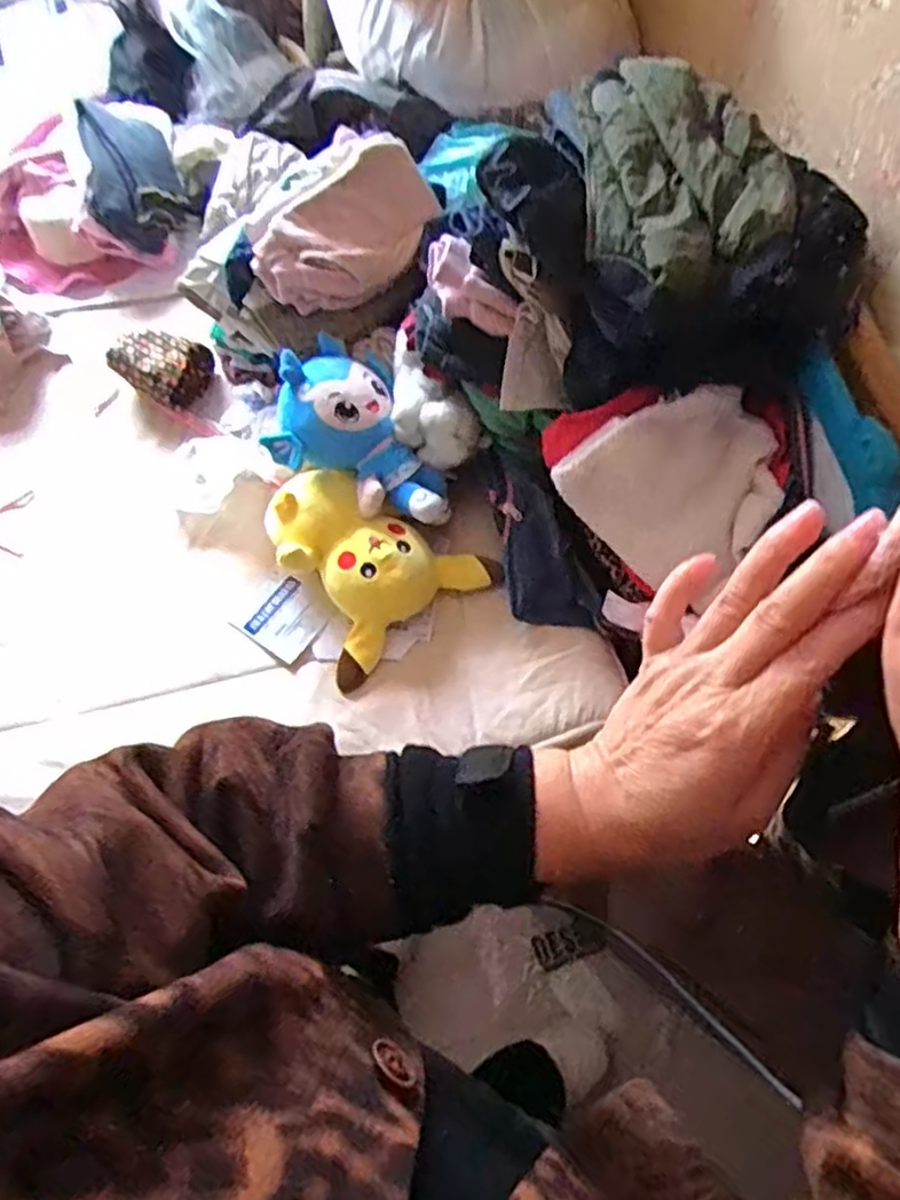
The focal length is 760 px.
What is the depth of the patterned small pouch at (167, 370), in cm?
116.8
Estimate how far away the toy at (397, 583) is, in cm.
100.0
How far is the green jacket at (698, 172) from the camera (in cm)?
79.9
